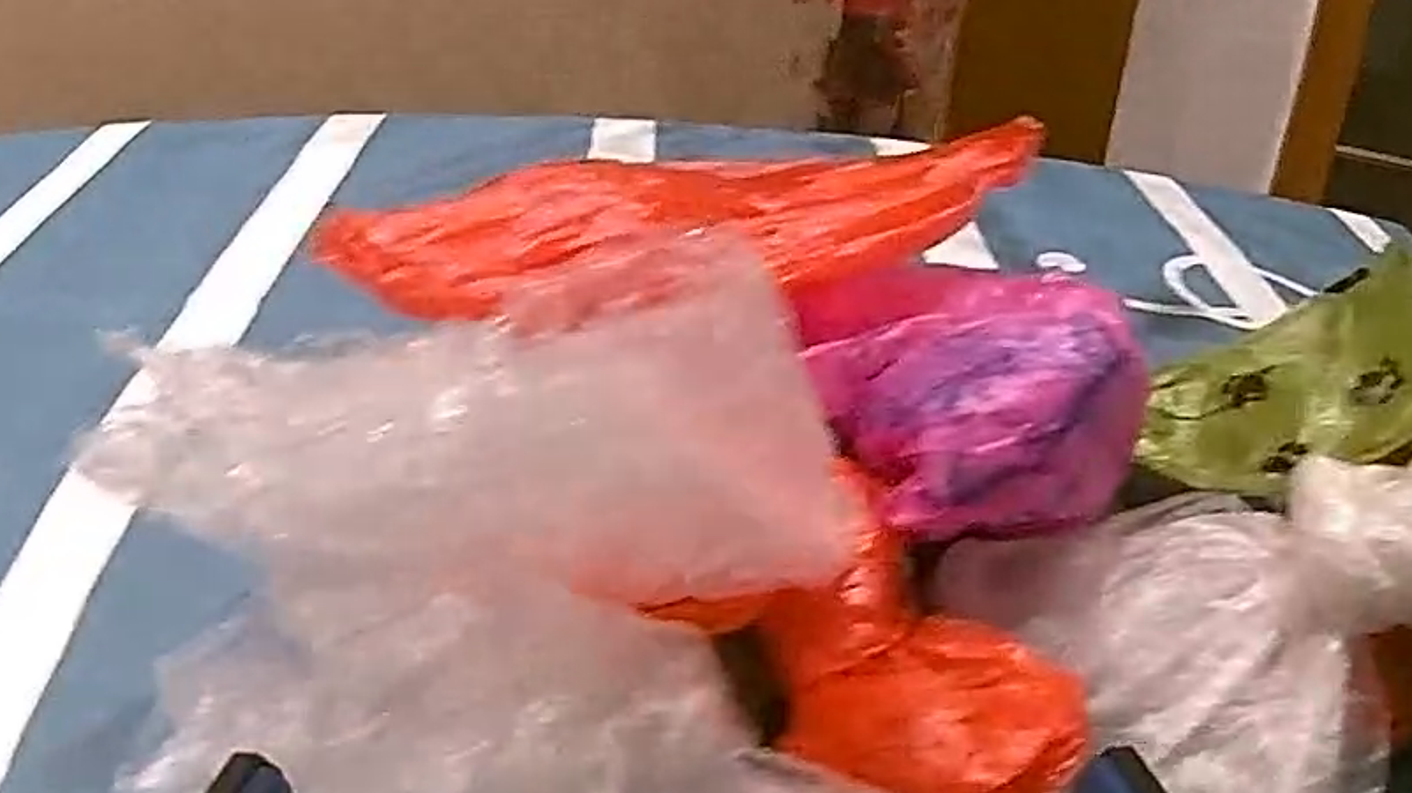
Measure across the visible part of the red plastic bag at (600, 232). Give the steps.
Actual size ≈ 16.2 cm
Edge pixels: (322, 259), (980, 197)
Size in the image = √((980 - 322)² + (259 - 197)²) = 661 px
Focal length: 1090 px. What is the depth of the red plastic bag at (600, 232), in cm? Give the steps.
Distance = focal length · actual size / size in the image = 1090 · 16.2 / 661 = 26.7 cm
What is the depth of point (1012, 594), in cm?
22.6
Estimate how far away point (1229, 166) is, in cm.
95.7
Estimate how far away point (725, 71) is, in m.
0.92
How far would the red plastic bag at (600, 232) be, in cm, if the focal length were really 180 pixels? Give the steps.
Distance = focal length · actual size / size in the image = 180 · 16.2 / 661 = 4.4 cm
